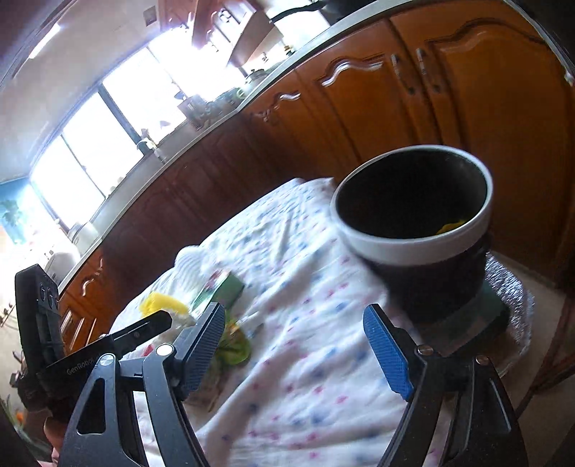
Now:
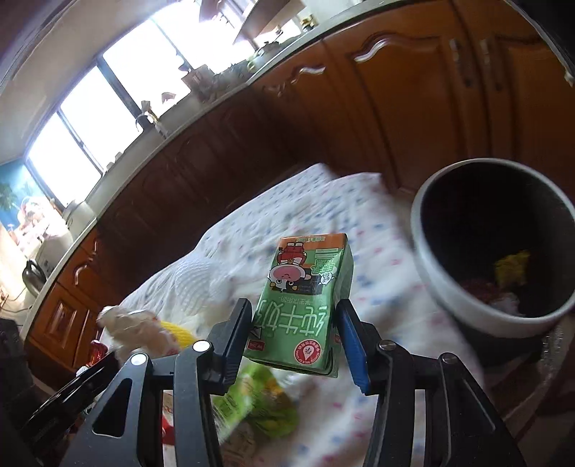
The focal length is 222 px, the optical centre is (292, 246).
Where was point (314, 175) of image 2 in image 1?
[287, 186]
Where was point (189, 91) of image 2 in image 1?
[184, 118]
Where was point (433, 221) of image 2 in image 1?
[356, 200]
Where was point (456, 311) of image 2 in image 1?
[360, 251]
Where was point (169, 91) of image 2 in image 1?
[165, 120]
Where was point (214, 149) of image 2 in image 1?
[210, 173]
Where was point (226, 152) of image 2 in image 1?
[220, 175]
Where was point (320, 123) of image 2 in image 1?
[301, 144]
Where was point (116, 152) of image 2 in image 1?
[118, 177]
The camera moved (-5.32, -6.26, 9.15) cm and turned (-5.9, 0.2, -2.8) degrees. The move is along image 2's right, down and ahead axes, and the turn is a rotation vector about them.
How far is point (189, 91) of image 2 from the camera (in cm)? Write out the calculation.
Same point in image 1: (184, 118)
Lens distortion: too large to triangulate
Depth: about 137.6 cm
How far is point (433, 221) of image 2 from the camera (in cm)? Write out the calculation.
Same point in image 1: (356, 200)
Lens distortion: too large to triangulate
Depth: about 19.2 cm
